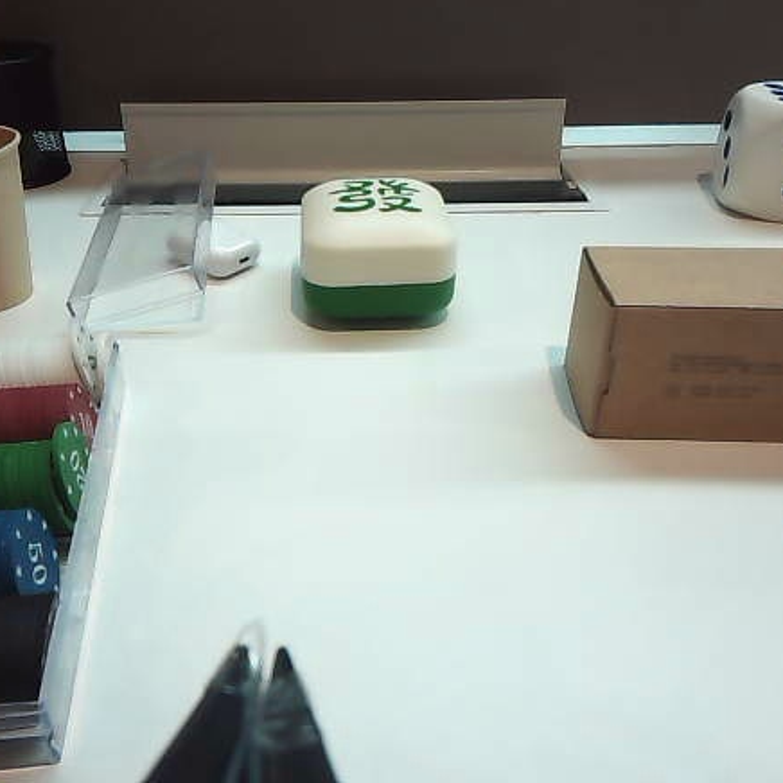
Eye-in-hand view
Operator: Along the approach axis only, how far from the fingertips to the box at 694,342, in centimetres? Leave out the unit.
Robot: 24.1
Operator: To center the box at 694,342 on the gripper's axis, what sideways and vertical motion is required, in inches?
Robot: right: 6.2; down: 3.3
